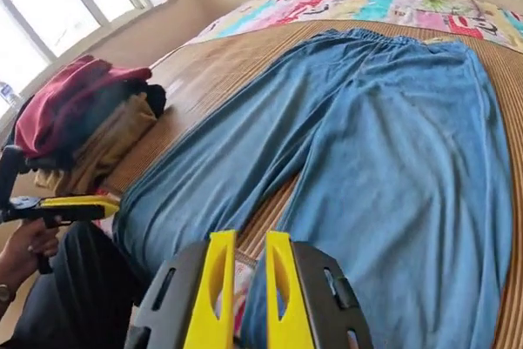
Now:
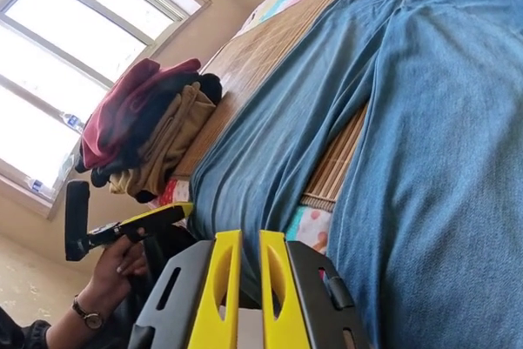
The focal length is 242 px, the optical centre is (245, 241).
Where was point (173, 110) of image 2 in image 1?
[115, 118]
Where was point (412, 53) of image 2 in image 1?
[348, 136]
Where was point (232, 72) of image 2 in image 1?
[179, 85]
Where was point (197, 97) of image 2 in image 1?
[141, 107]
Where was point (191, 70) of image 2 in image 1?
[141, 78]
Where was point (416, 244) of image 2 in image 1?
hidden
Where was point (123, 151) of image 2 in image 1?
[57, 152]
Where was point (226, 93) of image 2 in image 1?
[169, 107]
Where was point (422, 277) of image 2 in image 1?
hidden
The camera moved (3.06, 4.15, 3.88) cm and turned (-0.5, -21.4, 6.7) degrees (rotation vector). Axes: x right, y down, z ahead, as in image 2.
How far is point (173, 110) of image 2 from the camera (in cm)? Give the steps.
Same point in image 1: (115, 118)
Lens distortion: too large to triangulate
Depth: about 48.0 cm
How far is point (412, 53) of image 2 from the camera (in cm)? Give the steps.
Same point in image 1: (348, 136)
Lens distortion: too large to triangulate
Depth: about 17.5 cm
